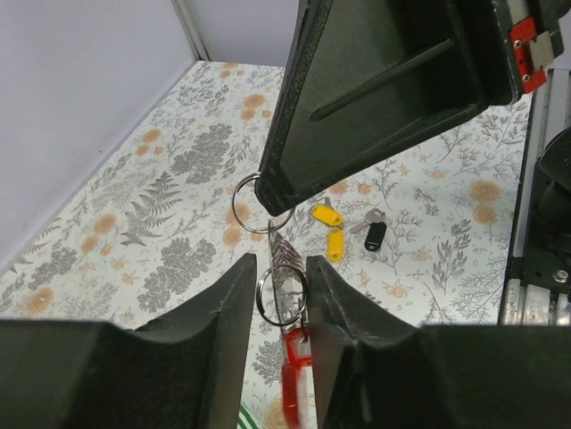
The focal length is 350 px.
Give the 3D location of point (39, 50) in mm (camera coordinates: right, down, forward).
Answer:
(-409, -278, 566)

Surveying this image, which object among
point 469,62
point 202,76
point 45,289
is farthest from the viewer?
point 202,76

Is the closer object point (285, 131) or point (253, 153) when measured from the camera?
point (285, 131)

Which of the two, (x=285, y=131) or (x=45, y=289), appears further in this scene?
(x=45, y=289)

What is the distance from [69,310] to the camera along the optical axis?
50.1 centimetres

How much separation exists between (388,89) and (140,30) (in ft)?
2.555

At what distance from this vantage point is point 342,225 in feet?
1.605

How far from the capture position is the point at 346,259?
459 millimetres

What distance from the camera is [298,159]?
0.119 meters

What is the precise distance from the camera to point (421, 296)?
0.412 m

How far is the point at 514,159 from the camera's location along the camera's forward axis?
1.624ft

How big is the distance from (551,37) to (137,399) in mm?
128

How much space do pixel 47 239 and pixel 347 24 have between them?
660 mm

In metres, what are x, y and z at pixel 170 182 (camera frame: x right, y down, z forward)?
(-0.206, -0.064, 0.611)

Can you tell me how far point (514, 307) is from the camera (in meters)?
0.384

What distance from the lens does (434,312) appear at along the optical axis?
398 millimetres

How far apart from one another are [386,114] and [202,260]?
42.6cm

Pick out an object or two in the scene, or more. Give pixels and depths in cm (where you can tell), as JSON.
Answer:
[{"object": "dark key", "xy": [375, 234], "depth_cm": 46.7}, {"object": "red tag", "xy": [294, 393]}]
